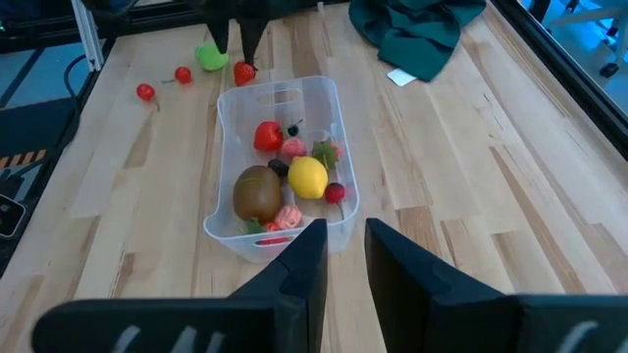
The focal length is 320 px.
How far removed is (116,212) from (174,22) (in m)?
0.44

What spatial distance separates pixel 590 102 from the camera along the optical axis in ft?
1.41

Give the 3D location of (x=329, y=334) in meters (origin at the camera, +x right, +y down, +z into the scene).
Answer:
(0.010, 0.146, 0.294)

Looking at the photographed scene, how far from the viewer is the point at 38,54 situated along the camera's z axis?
647 millimetres

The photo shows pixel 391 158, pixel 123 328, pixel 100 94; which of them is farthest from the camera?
pixel 100 94

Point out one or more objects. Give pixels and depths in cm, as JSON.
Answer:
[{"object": "tub", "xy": [280, 162], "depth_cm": 39.2}]

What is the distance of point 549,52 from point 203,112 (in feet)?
1.79

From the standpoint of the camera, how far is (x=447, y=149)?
406mm

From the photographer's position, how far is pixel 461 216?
1.156 feet

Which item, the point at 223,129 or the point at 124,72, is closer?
the point at 223,129

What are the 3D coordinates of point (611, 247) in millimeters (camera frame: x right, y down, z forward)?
(298, 70, 319)

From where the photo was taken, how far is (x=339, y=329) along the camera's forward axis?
295 millimetres

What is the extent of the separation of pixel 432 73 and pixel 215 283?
1.411 ft

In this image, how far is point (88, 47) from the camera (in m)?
0.59

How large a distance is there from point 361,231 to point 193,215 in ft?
0.66

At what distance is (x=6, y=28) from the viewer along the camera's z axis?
0.71m

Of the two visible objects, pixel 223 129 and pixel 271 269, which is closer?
pixel 271 269

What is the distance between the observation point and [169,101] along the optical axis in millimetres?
506
